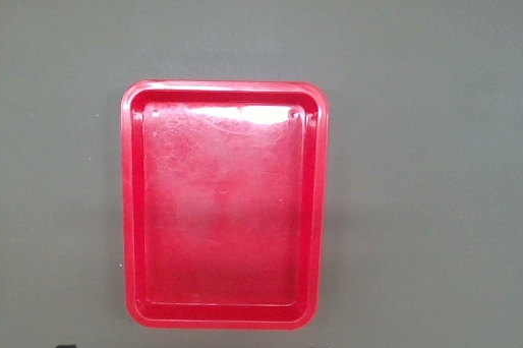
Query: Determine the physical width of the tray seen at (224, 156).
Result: 26.2 centimetres.
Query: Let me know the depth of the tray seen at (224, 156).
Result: 53.6 centimetres.
